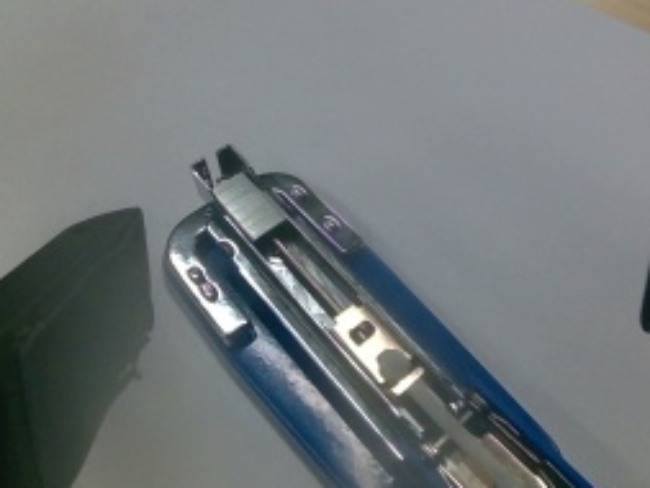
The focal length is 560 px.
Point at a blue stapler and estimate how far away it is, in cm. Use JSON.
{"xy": [412, 432], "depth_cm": 12.6}
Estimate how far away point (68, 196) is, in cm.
21.6
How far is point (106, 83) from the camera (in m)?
0.259
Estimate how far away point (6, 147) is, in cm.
23.5
